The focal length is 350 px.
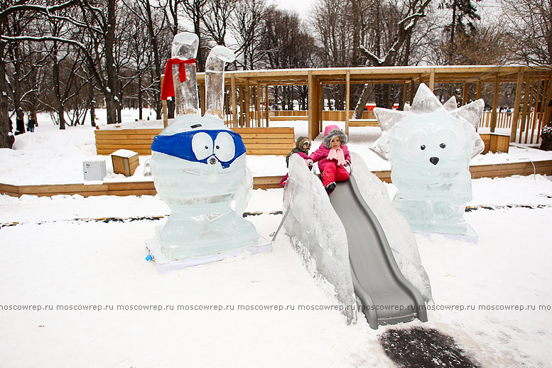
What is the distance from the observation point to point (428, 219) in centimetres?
457

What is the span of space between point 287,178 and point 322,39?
2812 cm

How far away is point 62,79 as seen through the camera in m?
27.8

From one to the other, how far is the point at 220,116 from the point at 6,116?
30.8ft

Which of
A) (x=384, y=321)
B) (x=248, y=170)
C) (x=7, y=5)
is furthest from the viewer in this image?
(x=7, y=5)

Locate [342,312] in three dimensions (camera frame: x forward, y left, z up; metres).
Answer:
(2.95, -0.56, -1.09)

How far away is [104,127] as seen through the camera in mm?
12766

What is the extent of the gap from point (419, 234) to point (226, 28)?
2380 cm

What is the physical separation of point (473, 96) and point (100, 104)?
41.7 m

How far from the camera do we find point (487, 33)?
41.1 feet

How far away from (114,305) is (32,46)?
22.7 m

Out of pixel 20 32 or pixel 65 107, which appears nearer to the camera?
pixel 20 32

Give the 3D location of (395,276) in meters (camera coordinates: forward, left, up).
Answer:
(3.14, -1.08, -0.84)

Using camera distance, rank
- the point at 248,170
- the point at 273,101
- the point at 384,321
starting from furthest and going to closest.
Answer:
the point at 273,101 > the point at 248,170 > the point at 384,321

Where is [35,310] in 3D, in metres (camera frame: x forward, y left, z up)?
(3.07, 2.10, -1.11)

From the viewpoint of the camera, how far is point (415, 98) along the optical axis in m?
4.51

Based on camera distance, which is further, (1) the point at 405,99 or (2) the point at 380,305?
(1) the point at 405,99

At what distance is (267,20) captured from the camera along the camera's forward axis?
94.0ft

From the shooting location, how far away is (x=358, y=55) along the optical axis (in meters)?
23.8

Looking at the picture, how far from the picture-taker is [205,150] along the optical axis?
11.7 ft

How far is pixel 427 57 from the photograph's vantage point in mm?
25796

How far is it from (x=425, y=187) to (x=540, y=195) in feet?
12.7

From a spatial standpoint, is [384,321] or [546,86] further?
[546,86]
